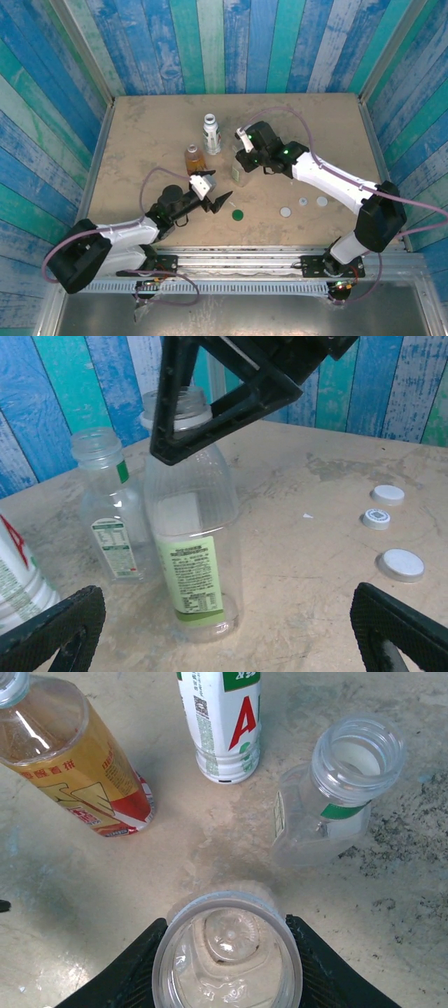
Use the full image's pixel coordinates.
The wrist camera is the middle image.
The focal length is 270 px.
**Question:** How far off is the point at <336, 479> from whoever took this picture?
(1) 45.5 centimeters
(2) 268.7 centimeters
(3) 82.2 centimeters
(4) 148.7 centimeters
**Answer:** 1

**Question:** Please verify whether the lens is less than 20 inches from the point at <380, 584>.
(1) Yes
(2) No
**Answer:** 1

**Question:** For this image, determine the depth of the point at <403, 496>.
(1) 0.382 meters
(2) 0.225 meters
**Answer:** 1

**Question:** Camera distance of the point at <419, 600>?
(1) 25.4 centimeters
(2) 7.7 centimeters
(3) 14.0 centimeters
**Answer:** 1

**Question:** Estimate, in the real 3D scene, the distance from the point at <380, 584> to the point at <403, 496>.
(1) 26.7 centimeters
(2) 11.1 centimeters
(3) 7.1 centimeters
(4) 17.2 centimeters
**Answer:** 4

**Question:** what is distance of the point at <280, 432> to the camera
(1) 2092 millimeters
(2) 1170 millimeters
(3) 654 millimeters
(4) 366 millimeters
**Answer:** 3

